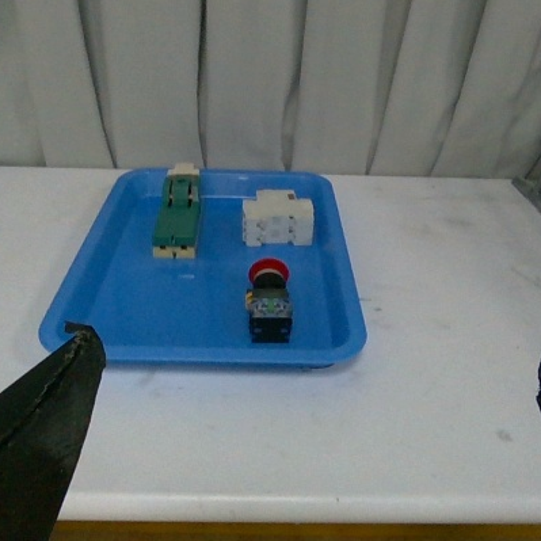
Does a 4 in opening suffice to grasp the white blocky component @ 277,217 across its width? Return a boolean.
true

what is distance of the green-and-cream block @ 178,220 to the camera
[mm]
It's roughly 565 mm from the lens.

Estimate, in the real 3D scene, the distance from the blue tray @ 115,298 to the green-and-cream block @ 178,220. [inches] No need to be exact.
It's about 4 in.

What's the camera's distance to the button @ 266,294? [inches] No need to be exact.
About 18 in from the camera.

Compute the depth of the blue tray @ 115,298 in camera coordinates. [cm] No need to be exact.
Roughly 50 cm from the viewpoint.

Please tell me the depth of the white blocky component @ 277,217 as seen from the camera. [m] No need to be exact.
0.57 m.

